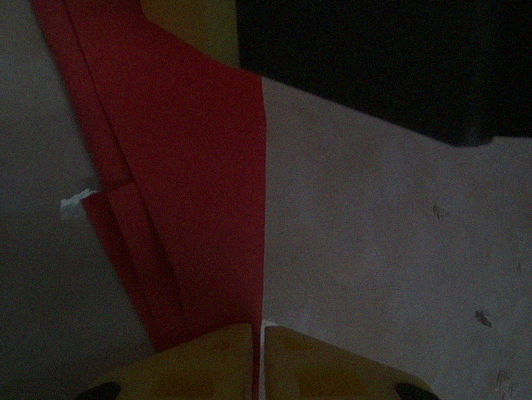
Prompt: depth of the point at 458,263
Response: 160 mm.

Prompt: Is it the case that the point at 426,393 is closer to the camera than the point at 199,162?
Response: Yes.

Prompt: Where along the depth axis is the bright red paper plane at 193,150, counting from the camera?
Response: 86 mm.

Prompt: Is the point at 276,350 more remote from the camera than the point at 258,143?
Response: No.

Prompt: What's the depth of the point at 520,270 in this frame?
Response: 198 mm.

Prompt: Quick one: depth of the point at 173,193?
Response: 83 mm.

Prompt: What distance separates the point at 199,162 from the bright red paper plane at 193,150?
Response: 3 mm.

